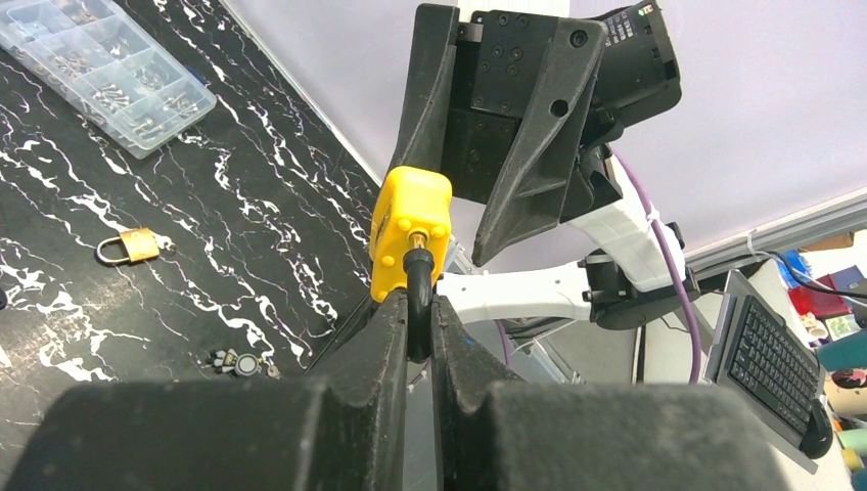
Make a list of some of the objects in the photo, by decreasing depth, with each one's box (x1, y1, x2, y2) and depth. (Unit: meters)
black computer mouse: [800, 399, 833, 459]; 0.774 m
black keyboard: [727, 296, 819, 436]; 0.679 m
clear plastic organizer box: [0, 0, 216, 159]; 0.513 m
brass padlock: [96, 228, 159, 265]; 0.499 m

